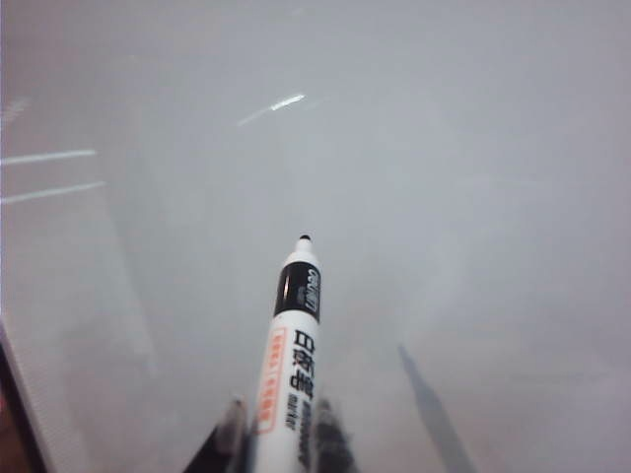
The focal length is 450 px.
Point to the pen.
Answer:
(293, 360)

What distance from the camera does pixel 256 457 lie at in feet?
0.260
